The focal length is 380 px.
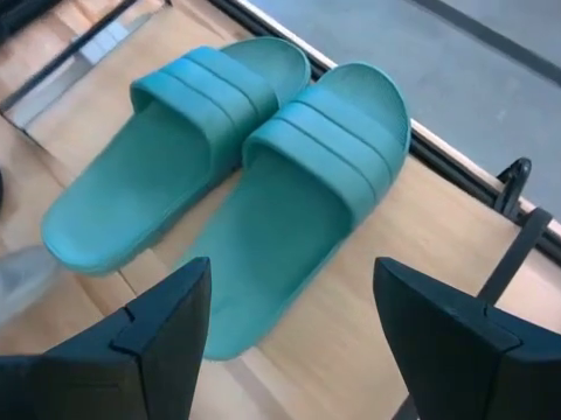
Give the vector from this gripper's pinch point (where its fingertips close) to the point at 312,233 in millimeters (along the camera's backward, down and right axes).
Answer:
(-161, -2, 16)

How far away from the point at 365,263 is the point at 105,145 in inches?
9.82

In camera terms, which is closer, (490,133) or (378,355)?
(378,355)

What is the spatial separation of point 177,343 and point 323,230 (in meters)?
0.205

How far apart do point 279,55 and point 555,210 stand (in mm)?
1356

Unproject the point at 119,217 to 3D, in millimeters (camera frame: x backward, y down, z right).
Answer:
(-285, 6, -122)

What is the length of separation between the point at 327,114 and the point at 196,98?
0.315 feet

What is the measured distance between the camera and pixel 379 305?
105mm

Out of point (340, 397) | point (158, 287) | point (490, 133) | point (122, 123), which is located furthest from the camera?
point (490, 133)

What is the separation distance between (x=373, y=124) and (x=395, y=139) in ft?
0.065

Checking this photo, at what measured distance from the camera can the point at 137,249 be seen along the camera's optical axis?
0.283m

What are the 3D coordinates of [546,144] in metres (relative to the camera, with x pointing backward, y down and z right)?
(-1.399, -0.238, 0.960)

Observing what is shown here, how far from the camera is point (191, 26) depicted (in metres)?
0.386

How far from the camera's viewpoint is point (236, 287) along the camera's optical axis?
0.866 feet

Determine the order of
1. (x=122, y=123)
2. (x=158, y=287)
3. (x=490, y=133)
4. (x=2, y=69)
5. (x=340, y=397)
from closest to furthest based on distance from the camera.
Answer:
(x=158, y=287) < (x=340, y=397) < (x=122, y=123) < (x=2, y=69) < (x=490, y=133)

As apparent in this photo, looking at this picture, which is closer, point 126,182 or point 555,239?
point 126,182

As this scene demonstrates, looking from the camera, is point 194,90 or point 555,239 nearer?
point 194,90

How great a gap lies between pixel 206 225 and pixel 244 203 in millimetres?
45

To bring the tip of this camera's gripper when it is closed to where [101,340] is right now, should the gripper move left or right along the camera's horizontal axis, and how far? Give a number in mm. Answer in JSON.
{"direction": "left", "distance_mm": 35}

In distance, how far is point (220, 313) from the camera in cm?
25.9

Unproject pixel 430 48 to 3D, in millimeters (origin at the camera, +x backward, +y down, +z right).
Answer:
(-1594, -671, 622)

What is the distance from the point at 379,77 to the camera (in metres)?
0.314

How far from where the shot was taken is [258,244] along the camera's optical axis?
0.272m

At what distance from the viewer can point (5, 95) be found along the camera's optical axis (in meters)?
0.558

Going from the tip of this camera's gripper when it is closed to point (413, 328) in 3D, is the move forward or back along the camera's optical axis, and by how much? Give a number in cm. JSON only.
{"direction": "back", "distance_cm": 2.3}

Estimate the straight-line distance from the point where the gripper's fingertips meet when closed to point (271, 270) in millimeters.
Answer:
159

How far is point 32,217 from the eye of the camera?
1.575ft
